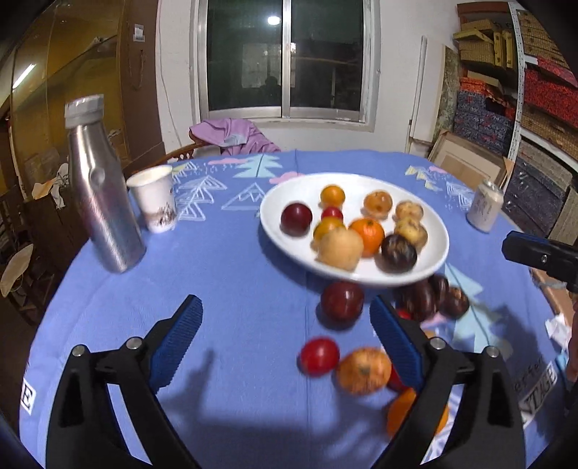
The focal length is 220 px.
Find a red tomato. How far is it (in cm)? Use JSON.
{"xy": [320, 354], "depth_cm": 14.1}
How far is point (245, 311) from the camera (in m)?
0.198
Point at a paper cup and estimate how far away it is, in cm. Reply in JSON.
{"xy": [151, 186], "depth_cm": 25.0}
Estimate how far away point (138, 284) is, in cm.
21.5
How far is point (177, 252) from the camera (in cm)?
26.2
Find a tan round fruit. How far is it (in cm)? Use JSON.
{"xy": [364, 372], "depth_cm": 12.6}
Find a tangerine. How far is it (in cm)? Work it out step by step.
Position in the image: (370, 228)
Edges: (361, 218), (377, 251)
Apparent span = √((377 − 361)² + (251 − 218)²) = 37 px
Real span ≈ 4.1 cm
Distance from the camera = focal length × real span / apparent span = 220 × 4.1 / 37 = 24.4 cm
